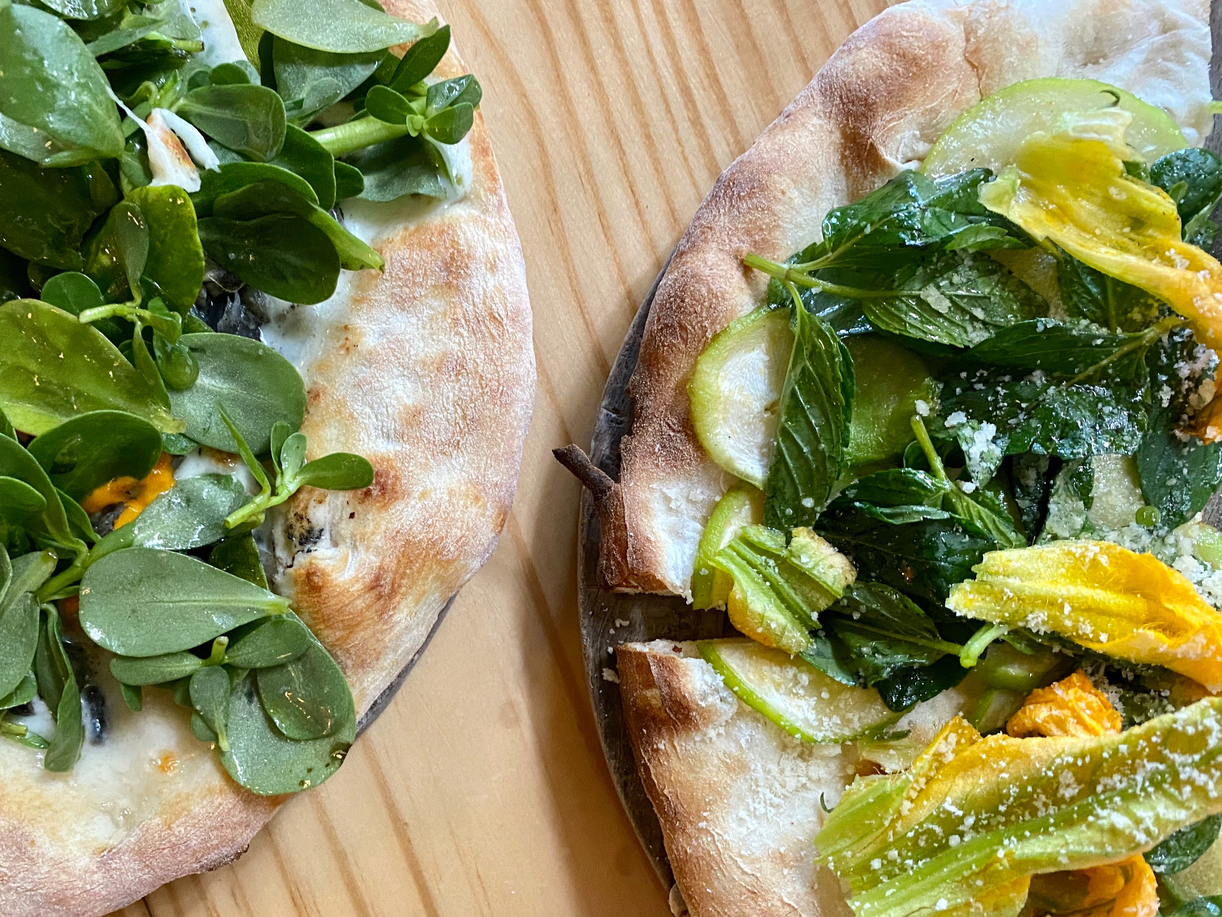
depth from camera for the green herb leaf at pixel (x=809, y=424)
Give it in inches. Number only.
12.0

How far would I have to move to get from the purslane stem at pixel (x=362, y=133) to the green herb leaf at pixel (x=809, y=424) in a straight line? Give it in inches. Number only.
5.0

How far away does the sliced green squash at pixel (x=1044, y=115) sit from the point where this was shot? Give it in inches. Number only.
12.3

